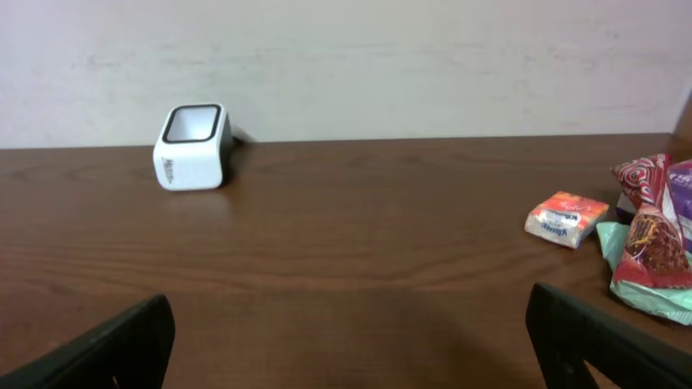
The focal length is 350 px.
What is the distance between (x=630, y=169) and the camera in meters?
0.355

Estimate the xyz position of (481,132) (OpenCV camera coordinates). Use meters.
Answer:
(0.243, -0.106, 0.611)

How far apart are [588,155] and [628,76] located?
0.156 m

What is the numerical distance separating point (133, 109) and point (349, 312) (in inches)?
20.48

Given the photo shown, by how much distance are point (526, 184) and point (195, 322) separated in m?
0.430

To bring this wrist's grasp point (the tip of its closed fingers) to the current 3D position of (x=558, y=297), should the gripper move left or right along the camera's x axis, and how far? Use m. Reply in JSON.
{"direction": "right", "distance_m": 0.053}

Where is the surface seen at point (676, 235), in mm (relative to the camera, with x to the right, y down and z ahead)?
(270, 34, 281)

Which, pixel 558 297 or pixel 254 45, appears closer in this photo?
pixel 558 297

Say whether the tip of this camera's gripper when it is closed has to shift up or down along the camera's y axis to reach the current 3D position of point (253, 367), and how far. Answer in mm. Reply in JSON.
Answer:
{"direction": "down", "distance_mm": 95}

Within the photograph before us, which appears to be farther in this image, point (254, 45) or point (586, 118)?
point (586, 118)

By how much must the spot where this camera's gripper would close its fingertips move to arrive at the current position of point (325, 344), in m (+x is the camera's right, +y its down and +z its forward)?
(-0.013, 0.084, 0.179)

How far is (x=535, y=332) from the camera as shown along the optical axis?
0.298 feet

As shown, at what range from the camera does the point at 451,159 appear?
0.541 metres

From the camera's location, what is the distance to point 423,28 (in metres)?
0.524

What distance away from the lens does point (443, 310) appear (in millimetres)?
296

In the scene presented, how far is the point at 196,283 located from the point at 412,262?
0.692ft

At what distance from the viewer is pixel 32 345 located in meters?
0.282

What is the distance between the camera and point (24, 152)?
61.6 cm

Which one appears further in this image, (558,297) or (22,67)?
(22,67)

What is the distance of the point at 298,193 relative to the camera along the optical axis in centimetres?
47.0

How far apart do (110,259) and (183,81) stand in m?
0.317

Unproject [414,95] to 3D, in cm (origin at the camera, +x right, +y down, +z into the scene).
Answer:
(11.8, -16.0, 57.6)

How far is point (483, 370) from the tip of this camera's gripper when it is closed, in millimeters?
207

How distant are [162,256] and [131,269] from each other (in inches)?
1.21

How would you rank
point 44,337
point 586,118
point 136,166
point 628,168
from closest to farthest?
1. point 44,337
2. point 628,168
3. point 136,166
4. point 586,118

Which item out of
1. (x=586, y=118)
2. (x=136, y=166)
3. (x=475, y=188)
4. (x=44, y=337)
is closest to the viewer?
(x=44, y=337)

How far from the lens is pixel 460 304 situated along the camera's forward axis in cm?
30.3
